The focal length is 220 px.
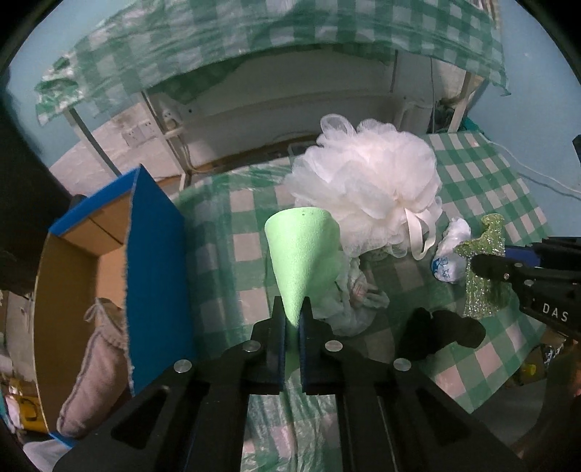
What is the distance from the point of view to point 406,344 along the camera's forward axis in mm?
185

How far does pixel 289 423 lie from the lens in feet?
0.520

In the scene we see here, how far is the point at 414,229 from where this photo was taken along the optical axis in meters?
0.172

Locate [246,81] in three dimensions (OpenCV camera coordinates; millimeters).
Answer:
(-139, -525, 568)

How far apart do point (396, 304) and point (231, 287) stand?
17.6 centimetres

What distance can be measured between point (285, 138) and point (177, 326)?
2.661 ft

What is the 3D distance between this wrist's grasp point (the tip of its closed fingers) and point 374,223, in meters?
0.095

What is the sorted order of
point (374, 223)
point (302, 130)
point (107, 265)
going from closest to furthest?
point (374, 223) → point (107, 265) → point (302, 130)

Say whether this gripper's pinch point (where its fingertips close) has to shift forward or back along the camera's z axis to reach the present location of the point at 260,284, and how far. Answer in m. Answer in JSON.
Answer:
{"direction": "forward", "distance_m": 0.097}

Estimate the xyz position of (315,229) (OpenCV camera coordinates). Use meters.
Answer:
(0.013, -0.008, 0.115)

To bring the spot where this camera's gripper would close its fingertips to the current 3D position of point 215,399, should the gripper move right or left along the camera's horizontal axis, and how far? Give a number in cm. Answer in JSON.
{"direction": "left", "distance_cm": 2.1}

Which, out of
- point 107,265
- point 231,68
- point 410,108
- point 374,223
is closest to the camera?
point 374,223

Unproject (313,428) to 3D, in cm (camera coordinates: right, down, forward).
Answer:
(2.3, 17.3, 15.5)

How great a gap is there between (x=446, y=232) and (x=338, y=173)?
0.567ft

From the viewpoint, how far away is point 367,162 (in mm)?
166

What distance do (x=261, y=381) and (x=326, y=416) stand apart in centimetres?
15.6

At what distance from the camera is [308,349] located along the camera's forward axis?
3.08 inches

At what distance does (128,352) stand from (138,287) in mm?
55

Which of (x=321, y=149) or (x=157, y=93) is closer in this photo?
(x=321, y=149)

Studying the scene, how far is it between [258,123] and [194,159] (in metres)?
0.301

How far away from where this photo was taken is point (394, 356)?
0.184 meters

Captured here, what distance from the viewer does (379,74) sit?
0.576m

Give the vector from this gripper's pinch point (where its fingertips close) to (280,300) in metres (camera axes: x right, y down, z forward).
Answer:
(-0.004, -0.004, -0.014)

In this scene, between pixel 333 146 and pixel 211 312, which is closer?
pixel 333 146

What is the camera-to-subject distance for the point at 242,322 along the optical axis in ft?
0.690

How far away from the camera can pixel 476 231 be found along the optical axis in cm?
23.3

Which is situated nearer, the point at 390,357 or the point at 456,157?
the point at 390,357
